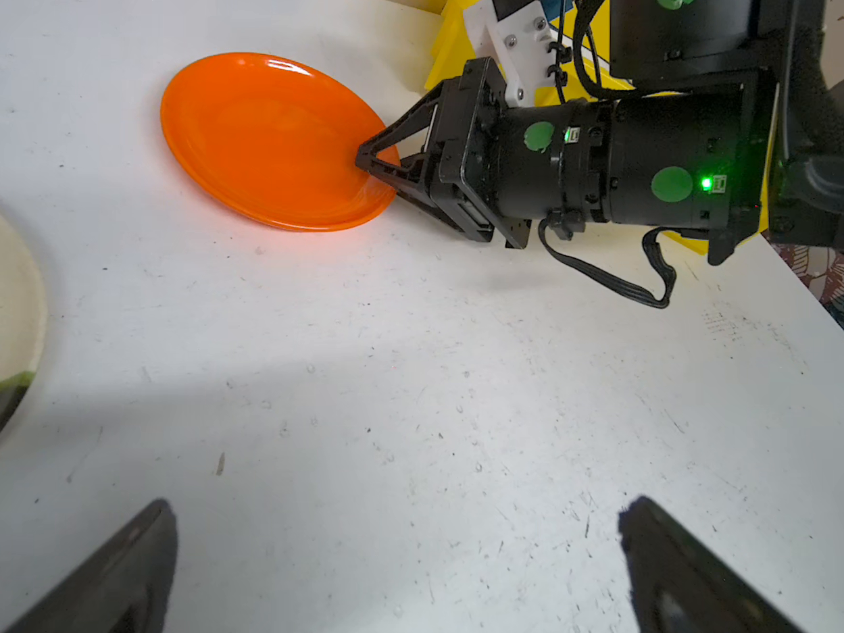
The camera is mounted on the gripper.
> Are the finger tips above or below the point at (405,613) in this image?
above
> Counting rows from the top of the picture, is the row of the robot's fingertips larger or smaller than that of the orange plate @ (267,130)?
larger
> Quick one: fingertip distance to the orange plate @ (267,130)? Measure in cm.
around 26.3 centimeters
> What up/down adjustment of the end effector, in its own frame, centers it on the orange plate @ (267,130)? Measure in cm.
up by 2.3 centimeters
